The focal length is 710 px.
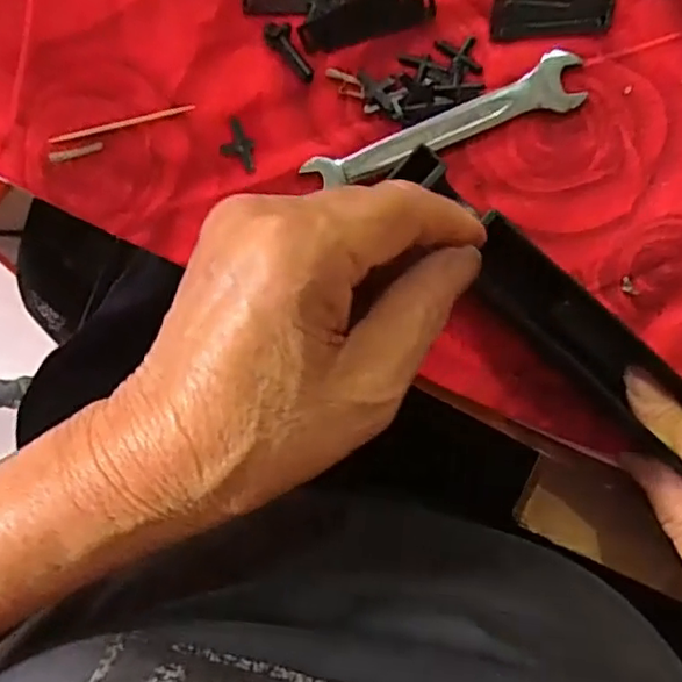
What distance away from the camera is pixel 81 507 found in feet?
0.64

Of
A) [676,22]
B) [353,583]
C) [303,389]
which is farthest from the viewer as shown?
[676,22]

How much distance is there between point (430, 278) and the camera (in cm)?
22.1

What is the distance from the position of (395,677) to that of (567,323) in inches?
5.44

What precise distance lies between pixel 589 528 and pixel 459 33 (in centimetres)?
21.1

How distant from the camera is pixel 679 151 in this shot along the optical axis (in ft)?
0.92

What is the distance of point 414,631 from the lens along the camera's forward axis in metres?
0.23

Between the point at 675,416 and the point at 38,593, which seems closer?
the point at 38,593

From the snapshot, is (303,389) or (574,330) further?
(574,330)

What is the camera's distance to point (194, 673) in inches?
7.78

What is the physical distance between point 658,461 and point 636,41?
0.16 metres

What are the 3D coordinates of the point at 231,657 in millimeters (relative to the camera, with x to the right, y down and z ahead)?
(-33, 94, 212)

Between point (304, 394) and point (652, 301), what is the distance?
16.2 centimetres

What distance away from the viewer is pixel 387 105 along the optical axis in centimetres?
28.4

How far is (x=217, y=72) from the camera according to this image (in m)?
0.28

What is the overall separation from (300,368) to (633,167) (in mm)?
173

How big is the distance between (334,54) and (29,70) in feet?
0.41

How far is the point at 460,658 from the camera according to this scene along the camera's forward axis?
0.23 metres

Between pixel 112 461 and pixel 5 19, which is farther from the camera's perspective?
pixel 5 19

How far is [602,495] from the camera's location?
29.2 cm

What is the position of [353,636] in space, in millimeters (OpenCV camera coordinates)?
(4, 95, 230)

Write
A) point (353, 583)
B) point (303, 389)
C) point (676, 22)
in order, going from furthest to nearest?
point (676, 22)
point (353, 583)
point (303, 389)

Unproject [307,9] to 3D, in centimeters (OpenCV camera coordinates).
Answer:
(-1.4, -13.3, 28.3)
